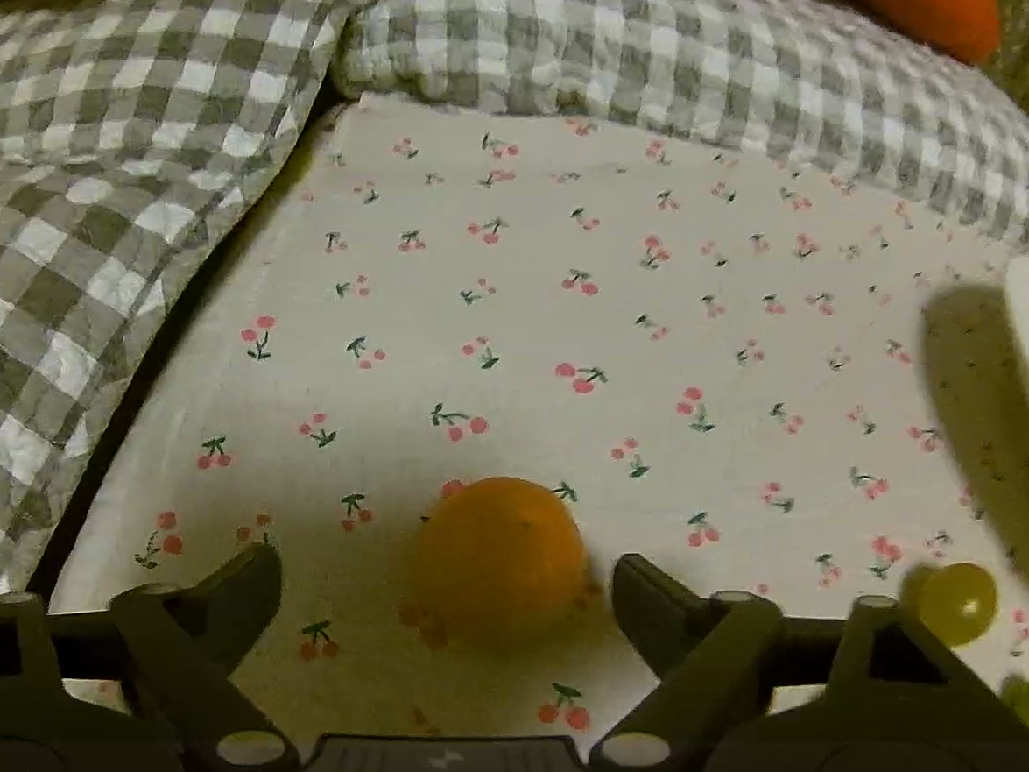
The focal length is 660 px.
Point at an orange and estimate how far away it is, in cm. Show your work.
Pixel: (502, 559)
Edge pixels: (439, 622), (561, 501)
Size in the image = √((561 - 439)² + (622 - 501)²) = 172 px
Real size ≈ 4.1 cm
Depth = focal length · real size / size in the image = 660 · 4.1 / 172 = 15.7 cm
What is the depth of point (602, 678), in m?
0.159
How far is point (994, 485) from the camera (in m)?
0.197
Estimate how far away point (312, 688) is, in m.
0.154
